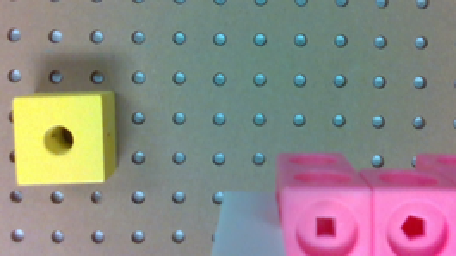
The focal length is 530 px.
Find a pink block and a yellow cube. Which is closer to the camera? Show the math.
Pink block: at (417, 205), depth ≈ 11.3 cm
Yellow cube: at (64, 131), depth ≈ 32.7 cm
Compare the depths: 11.3 < 32.7
Closer: pink block
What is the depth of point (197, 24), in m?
0.331
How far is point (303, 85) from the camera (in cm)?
33.5
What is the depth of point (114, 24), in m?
0.330
